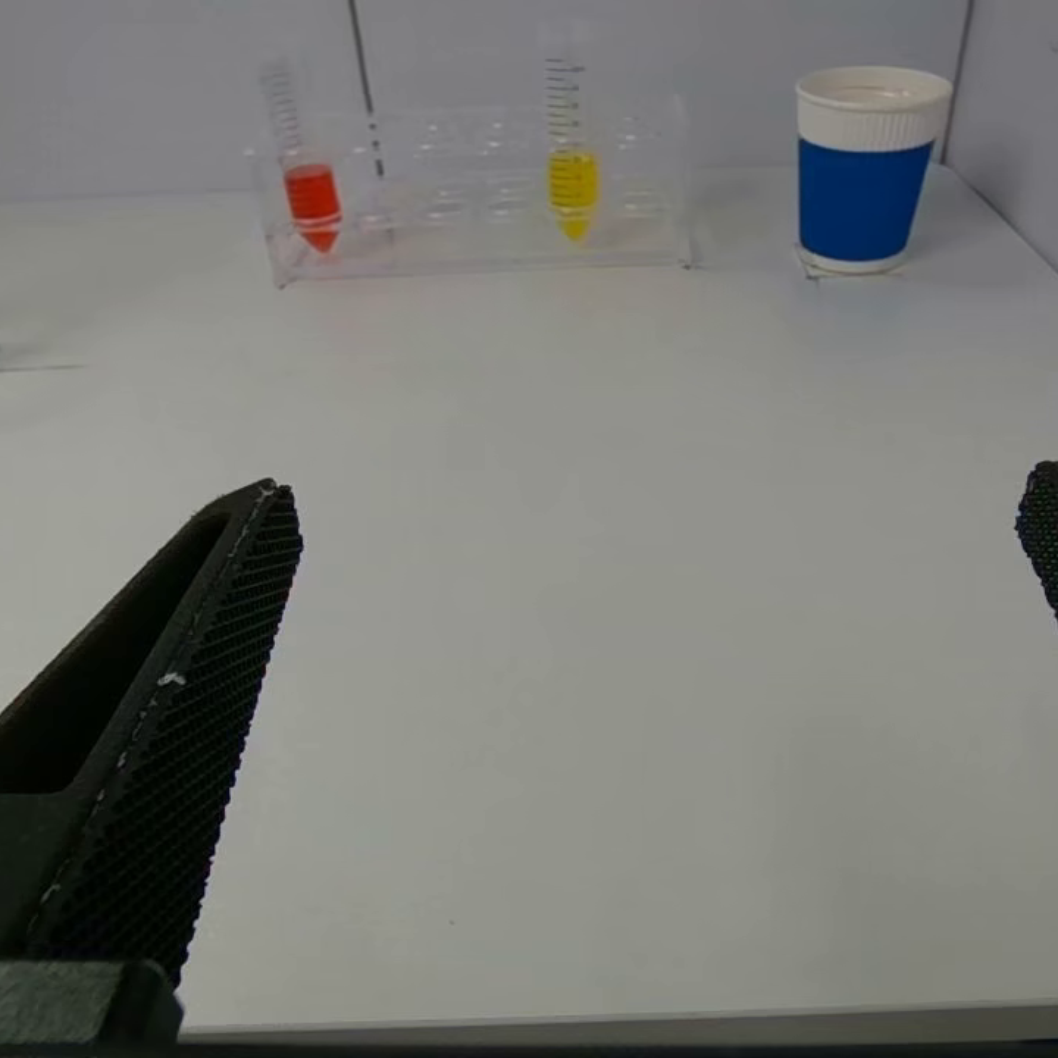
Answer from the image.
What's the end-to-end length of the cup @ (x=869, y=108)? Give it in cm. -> Somewhere around 10.9 centimetres.
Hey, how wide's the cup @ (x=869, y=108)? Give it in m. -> It's about 0.063 metres across.
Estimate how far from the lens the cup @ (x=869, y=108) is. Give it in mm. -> The cup @ (x=869, y=108) sits about 458 millimetres away.
